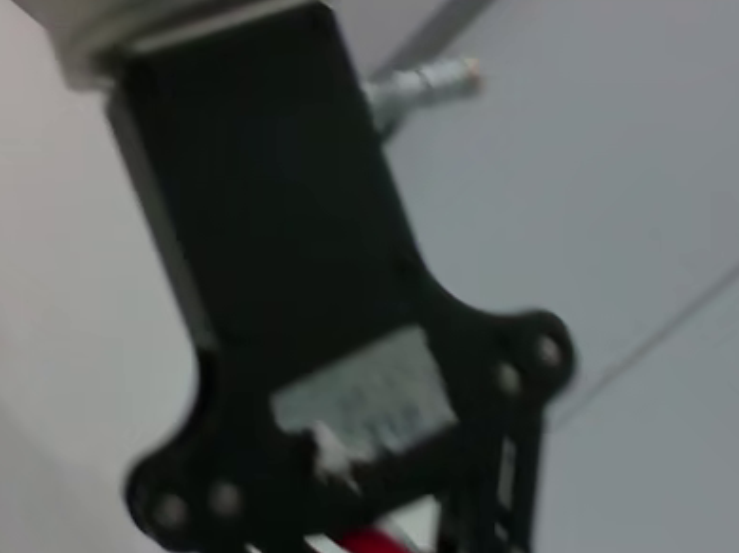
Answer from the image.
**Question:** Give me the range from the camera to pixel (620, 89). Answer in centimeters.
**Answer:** 79.9 cm

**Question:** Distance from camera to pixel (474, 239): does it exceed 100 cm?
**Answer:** No

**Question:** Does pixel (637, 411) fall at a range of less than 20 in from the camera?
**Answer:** No

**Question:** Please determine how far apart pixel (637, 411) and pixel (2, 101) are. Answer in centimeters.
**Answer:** 40.2 cm

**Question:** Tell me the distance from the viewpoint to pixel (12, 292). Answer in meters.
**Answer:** 0.444 m

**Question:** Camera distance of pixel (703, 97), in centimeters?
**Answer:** 75.0 cm

